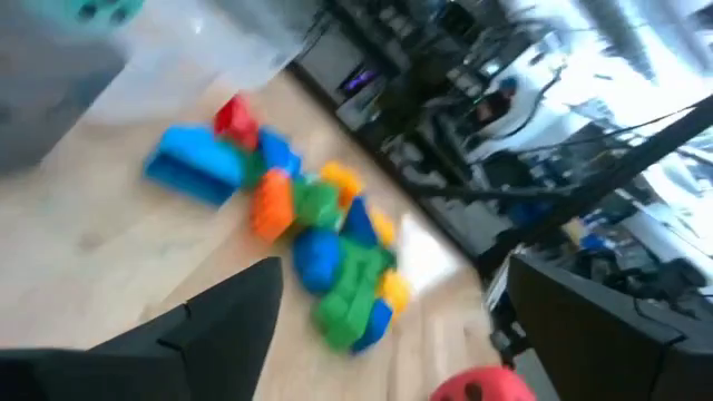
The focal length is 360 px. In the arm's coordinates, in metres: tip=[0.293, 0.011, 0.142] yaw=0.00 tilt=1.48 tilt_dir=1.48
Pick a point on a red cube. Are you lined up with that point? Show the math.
Red cube: pixel (236, 124)
Where the gripper would land, going straight down: below the image
Gap right in the image ≈ -0.074 m
Gap up in the image ≈ 0.252 m
Image right, in the arm's axes = (cos(yaw), sin(yaw)) = (cos(0.00), sin(0.00)) = (1.000, 0.000)
Image up, in the arm's axes = (-sin(yaw), cos(yaw)) = (0.000, 1.000)
Move = gap right × image right + gap up × image up = -0.074 × (1.000, 0.000) + 0.252 × (0.000, 1.000) = (-0.074, 0.252) m
Goal = tip + move = (0.293, 0.011) + (-0.074, 0.252) = (0.219, 0.263) m
Length of the move = √((-0.074)² + 0.252²) = 0.263 m
Lined up (within 0.02 m)? 0.263 ≥ 0.02, so no
